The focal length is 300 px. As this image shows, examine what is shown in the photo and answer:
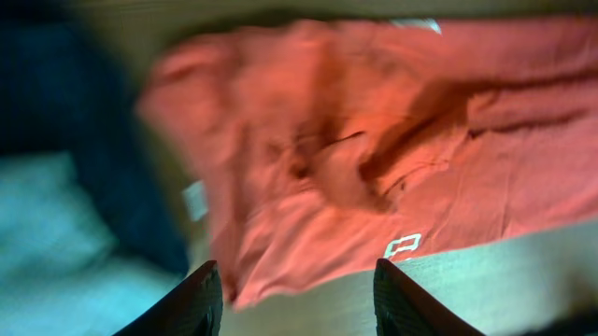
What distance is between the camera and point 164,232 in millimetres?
244

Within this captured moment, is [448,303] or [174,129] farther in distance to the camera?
[448,303]

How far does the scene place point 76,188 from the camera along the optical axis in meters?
0.20

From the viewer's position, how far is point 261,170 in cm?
27.3

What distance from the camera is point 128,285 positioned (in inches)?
8.28

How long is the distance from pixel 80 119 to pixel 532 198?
1.465 ft

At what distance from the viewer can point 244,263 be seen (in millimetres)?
293

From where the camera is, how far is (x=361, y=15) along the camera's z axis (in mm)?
243

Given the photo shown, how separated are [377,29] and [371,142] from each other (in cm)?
9.7

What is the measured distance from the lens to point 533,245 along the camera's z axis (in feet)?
1.28

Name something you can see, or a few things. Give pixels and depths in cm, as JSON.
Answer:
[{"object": "small white tag", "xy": [194, 199], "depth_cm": 26.8}]

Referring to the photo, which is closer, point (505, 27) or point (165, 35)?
point (165, 35)

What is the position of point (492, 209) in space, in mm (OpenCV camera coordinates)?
(216, 46, 338)

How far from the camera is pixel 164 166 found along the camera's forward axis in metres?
0.25

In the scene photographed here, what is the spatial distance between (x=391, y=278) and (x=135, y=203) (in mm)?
207

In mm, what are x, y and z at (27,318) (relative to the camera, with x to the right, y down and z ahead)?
(-166, 91, 184)

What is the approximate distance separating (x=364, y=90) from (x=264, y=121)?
0.301 feet

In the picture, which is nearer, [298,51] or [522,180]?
[298,51]
